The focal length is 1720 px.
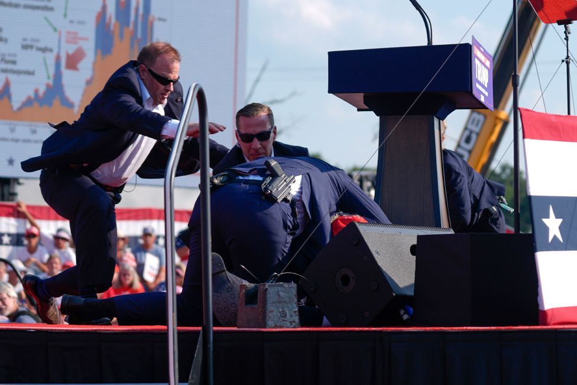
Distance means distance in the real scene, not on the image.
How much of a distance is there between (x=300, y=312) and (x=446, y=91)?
1681 mm

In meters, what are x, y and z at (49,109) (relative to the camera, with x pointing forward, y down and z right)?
(25.31, -1.23, -3.52)

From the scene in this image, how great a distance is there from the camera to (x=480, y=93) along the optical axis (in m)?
8.02

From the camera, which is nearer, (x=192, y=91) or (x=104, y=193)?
(x=192, y=91)

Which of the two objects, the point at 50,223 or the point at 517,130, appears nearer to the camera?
the point at 517,130

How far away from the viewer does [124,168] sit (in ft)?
27.1

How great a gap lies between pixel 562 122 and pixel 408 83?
5.76 feet

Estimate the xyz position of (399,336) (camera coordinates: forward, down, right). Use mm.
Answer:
(5246, 438, 338)

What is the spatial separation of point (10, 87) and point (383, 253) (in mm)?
19601

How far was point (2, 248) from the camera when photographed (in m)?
21.4

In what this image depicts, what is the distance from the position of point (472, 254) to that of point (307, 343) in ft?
2.15

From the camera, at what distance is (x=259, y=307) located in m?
5.55

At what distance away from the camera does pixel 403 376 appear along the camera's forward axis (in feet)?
17.2

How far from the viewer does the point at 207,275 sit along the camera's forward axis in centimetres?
511

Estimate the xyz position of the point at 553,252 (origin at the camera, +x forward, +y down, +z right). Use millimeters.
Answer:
(5684, 199, 876)

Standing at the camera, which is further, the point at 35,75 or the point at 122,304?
the point at 35,75

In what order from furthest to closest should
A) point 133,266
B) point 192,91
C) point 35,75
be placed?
1. point 35,75
2. point 133,266
3. point 192,91

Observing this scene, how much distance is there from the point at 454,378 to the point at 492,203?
17.1 feet

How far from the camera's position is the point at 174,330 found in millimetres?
4527

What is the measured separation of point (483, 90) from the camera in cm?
820

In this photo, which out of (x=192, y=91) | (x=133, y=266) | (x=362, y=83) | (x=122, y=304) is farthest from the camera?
(x=133, y=266)

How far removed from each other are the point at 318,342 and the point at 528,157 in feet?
3.45

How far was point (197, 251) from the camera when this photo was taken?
21.7 ft
